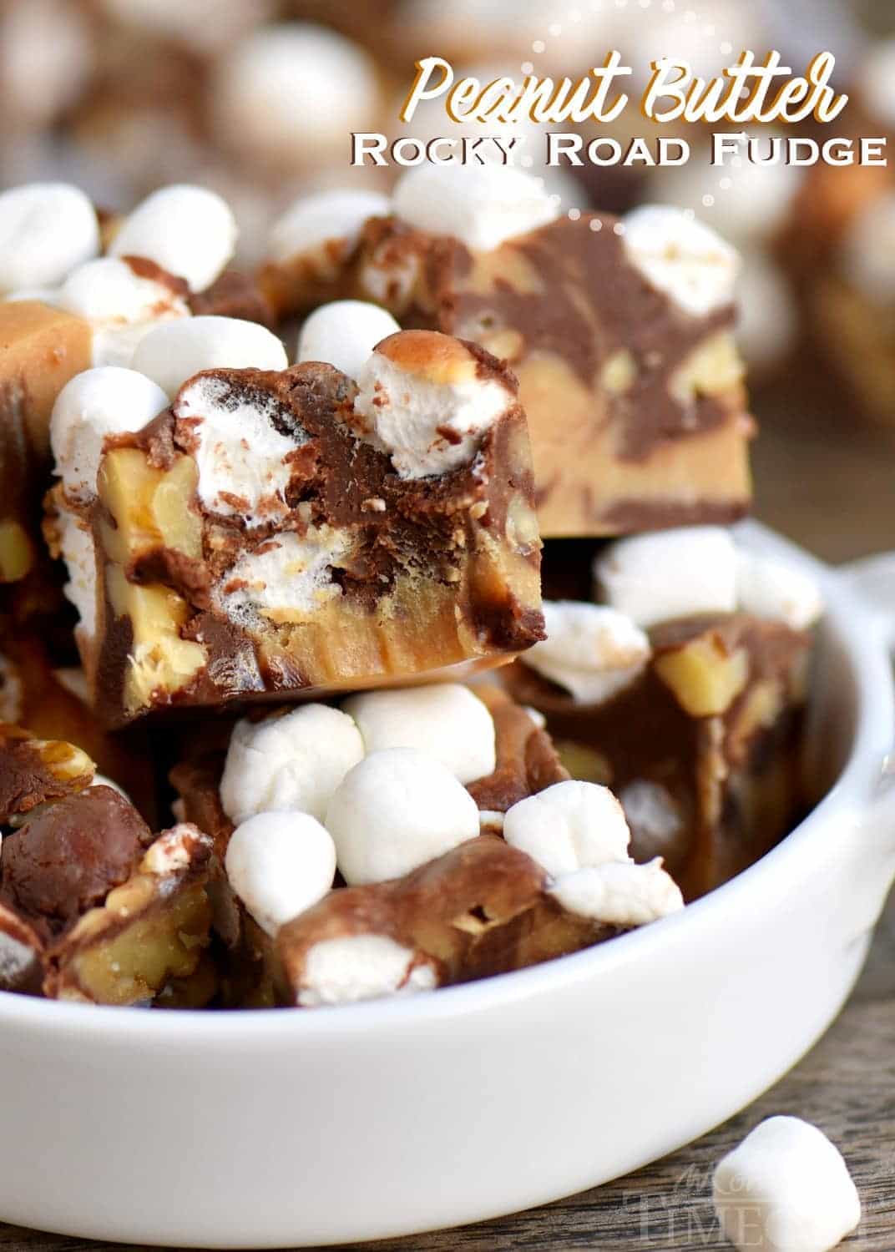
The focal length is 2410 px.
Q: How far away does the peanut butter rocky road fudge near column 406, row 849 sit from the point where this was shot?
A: approximately 19.4 cm
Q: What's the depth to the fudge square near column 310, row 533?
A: approximately 20.5 cm
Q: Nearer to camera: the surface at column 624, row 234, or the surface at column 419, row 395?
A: the surface at column 419, row 395
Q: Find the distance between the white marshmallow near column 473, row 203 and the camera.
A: approximately 22.5 cm
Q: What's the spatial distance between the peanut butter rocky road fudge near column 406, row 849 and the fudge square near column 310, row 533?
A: approximately 3.0 cm
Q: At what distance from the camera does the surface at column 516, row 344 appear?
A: approximately 22.8 cm
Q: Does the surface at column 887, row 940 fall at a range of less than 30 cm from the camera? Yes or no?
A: yes
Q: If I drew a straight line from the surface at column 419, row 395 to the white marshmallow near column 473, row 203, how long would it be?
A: approximately 3.3 cm
